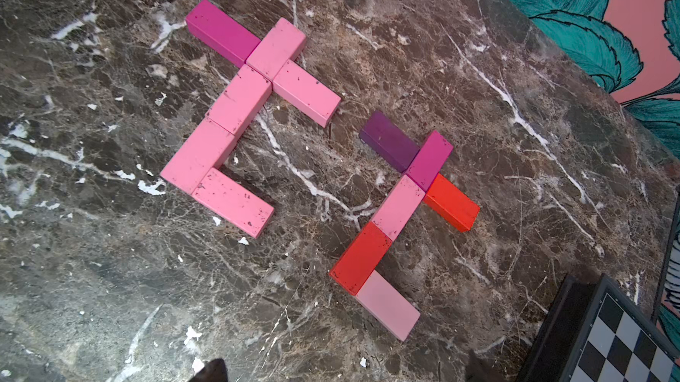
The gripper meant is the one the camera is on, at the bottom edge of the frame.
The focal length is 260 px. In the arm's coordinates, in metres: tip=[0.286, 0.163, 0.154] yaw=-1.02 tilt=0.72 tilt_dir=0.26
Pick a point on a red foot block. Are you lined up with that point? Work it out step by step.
Red foot block: at (354, 267)
Spot straight below the gripper: (307, 320)
Error right in the picture ≈ 0.040 m
Error up in the picture ≈ 0.044 m
Picture right, in the arm's axes = (cos(yaw), sin(yaw)) = (cos(-1.02), sin(-1.02)) = (0.523, -0.852)
Picture up, in the arm's axes = (-sin(yaw), cos(yaw)) = (0.852, 0.523)
Move = error right · picture right + error up · picture up = 0.040 · (0.523, -0.852) + 0.044 · (0.852, 0.523) = (0.058, -0.011) m
Goal = tip + move = (0.286, 0.163) + (0.058, -0.011) = (0.344, 0.152) m
Length of the move = √(0.058² + (-0.011)²) = 0.059 m
Lined up (within 0.02 m)? 0.059 ≥ 0.02, so no
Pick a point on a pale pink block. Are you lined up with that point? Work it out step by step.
Pale pink block: at (377, 296)
Spot straight below the gripper: (307, 320)
Error right in the picture ≈ 0.061 m
Error up in the picture ≈ 0.020 m
Picture right, in the arm's axes = (cos(yaw), sin(yaw)) = (cos(-1.02), sin(-1.02)) = (0.523, -0.852)
Picture up, in the arm's axes = (-sin(yaw), cos(yaw)) = (0.852, 0.523)
Move = error right · picture right + error up · picture up = 0.061 · (0.523, -0.852) + 0.020 · (0.852, 0.523) = (0.049, -0.042) m
Goal = tip + move = (0.286, 0.163) + (0.049, -0.042) = (0.335, 0.121) m
Length of the move = √(0.049² + (-0.042)²) = 0.065 m
Lined up (within 0.02 m)? 0.065 ≥ 0.02, so no
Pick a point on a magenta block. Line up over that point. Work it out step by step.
Magenta block: at (211, 25)
Spot straight below the gripper: (307, 320)
Error right in the picture ≈ -0.100 m
Error up in the picture ≈ 0.244 m
Picture right, in the arm's axes = (cos(yaw), sin(yaw)) = (cos(-1.02), sin(-1.02)) = (0.523, -0.852)
Picture up, in the arm's axes = (-sin(yaw), cos(yaw)) = (0.852, 0.523)
Move = error right · picture right + error up · picture up = -0.100 · (0.523, -0.852) + 0.244 · (0.852, 0.523) = (0.156, 0.213) m
Goal = tip + move = (0.286, 0.163) + (0.156, 0.213) = (0.442, 0.376) m
Length of the move = √(0.156² + 0.213²) = 0.264 m
Already lined up (within 0.02 m)? 0.264 ≥ 0.02, so no
